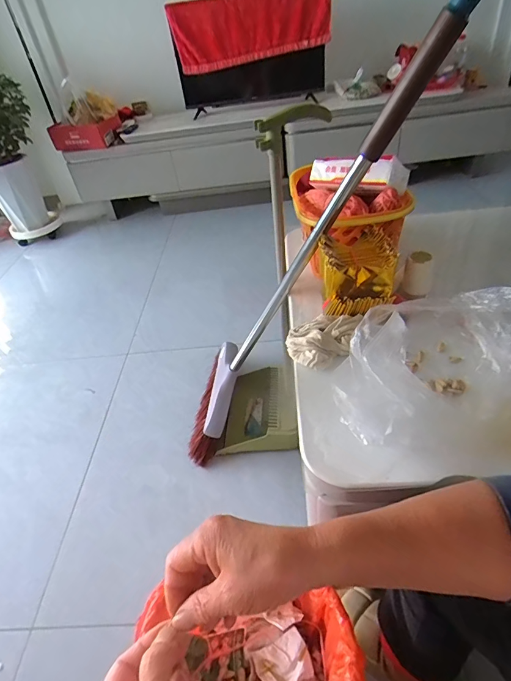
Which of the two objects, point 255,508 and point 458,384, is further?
point 255,508

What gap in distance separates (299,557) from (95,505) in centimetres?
85.6

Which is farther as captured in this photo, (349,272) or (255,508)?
(255,508)

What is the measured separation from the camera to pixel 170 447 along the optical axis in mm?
1074

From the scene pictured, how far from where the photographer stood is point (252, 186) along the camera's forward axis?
2247 millimetres

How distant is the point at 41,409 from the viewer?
1.254 m

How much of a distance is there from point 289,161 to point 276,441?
1.777 m

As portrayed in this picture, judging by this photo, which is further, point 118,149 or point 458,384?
point 118,149

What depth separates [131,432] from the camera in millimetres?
1135

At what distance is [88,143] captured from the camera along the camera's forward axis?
215.7cm

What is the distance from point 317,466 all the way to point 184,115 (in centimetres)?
240.6

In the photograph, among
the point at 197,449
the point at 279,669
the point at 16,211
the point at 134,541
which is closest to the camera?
the point at 279,669

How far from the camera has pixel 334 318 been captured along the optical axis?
660 millimetres

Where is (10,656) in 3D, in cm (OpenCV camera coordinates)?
(-46.3, 59.8, 75.2)

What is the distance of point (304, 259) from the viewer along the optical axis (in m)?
0.743

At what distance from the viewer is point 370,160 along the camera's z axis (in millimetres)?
598

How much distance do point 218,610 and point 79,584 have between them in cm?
73.2

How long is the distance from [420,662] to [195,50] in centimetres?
272.7

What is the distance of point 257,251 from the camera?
167.5 cm

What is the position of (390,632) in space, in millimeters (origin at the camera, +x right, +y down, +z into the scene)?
(197, 426, 580)

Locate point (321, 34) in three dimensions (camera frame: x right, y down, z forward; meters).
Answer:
(0.343, -1.581, 2.055)

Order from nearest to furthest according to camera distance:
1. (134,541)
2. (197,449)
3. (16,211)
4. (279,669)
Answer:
(279,669) < (134,541) < (197,449) < (16,211)

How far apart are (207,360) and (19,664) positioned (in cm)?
84.3
